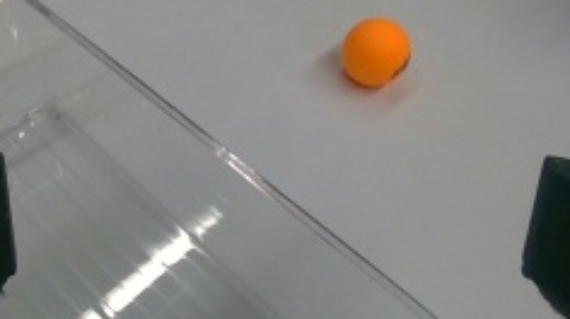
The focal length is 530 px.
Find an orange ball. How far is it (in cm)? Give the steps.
Pixel: (377, 44)
Endpoints: (376, 18), (376, 85)
Apparent size = 85 − 18 = 67 px
Actual size ≈ 4.0 cm
Depth = focal length × actual size / apparent size = 530 × 4.0 / 67 = 31.6 cm
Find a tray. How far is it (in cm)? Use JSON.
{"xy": [192, 312], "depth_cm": 23.4}
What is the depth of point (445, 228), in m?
0.272
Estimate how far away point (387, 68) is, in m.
0.304
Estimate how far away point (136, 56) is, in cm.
33.8
